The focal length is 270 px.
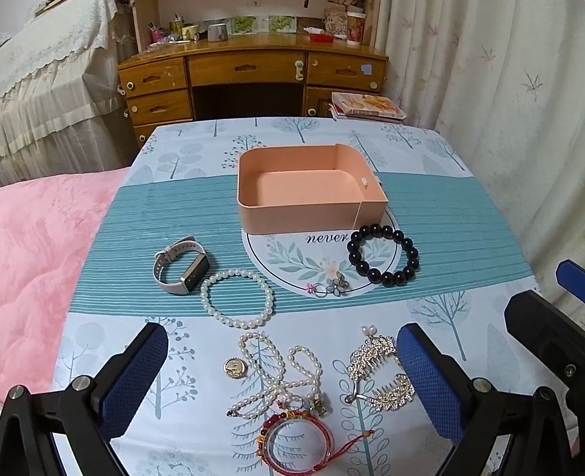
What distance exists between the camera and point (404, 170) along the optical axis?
0.445 meters

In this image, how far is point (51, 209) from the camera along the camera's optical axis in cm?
52.6

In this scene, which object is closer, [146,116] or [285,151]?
[285,151]

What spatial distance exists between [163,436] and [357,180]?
406 millimetres

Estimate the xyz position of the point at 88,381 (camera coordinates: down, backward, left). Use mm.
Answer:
(44, -58, 64)

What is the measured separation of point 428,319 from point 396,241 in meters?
0.110

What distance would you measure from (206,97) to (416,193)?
1.163 meters

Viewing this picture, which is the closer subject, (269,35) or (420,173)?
(420,173)

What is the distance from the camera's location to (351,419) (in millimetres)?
200

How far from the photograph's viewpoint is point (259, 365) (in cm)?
23.2

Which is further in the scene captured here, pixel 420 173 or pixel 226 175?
pixel 420 173

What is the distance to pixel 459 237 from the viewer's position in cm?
34.8

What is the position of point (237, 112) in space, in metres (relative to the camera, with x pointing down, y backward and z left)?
(-0.707, -1.390, 0.299)

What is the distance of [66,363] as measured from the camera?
0.201 m

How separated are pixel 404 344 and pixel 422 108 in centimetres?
98.7

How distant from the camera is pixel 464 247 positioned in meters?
0.337

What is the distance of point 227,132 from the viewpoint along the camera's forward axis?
501 millimetres

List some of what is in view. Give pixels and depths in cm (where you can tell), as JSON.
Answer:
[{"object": "white pearl bracelet", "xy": [236, 297]}, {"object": "black bead bracelet", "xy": [385, 261]}, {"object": "small flower brooch", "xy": [331, 287], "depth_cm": 28.8}, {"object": "tree-print cloth", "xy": [449, 231], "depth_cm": 35.5}, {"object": "curtain", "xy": [524, 81]}, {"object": "empty pink box", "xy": [307, 190], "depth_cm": 38.9}]
